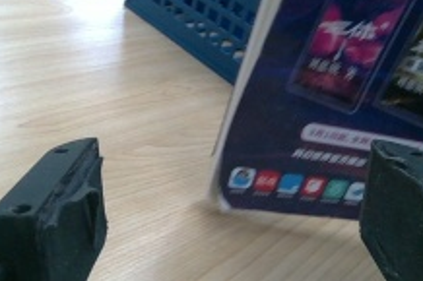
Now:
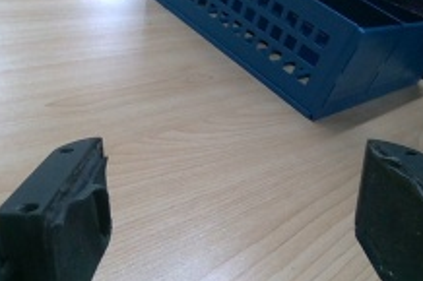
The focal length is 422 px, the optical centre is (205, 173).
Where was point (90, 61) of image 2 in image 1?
[64, 78]
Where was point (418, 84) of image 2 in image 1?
hidden
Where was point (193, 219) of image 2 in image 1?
[165, 237]
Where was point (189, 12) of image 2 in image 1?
[167, 23]
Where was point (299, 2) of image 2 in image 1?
hidden
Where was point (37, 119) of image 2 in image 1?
[8, 141]
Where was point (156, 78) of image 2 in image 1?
[132, 92]
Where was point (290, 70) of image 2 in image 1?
hidden
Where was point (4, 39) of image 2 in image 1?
out of view
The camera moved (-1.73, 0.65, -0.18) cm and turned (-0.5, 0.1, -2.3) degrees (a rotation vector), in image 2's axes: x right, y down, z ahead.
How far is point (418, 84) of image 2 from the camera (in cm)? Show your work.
Same point in image 1: hidden, so can't triangulate
Depth by eye ≈ 53.2 cm
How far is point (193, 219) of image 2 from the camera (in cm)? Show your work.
Same point in image 1: (165, 237)
Lens distortion: small
With the camera's turn undone = (165, 237) rotated by (0.5, -0.1, 2.3) degrees = (162, 232)
Shift in x = 162 − 193 = -31 px
Pixels from centre = 162 − 205 = -43 px
Depth = (focal length × move right − pixels from centre × move ahead) / shift = (422 × (-1.73) − (-43) × (-0.18)) / (-31) = (-730.06 − 7.74) / (-31) = -737.8 / (-31) = 23.8 cm
